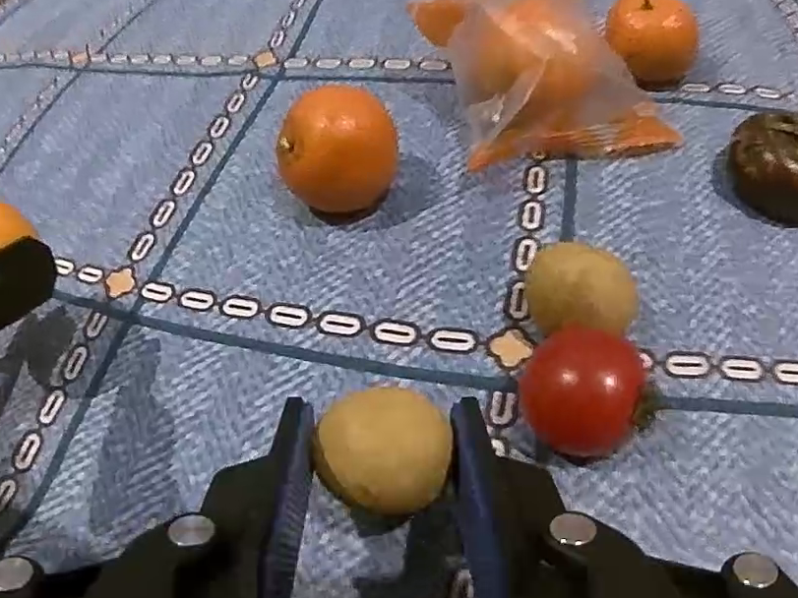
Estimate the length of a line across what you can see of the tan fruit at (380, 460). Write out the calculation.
Real size ≈ 2.5 cm
Opposite edges: (377, 516), (386, 387)
Apparent size = sqrt((386 - 377)^2 + (516 - 387)^2) = 129 px
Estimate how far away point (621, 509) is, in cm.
12.1
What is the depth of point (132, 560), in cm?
7.1
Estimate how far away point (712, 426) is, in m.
0.129
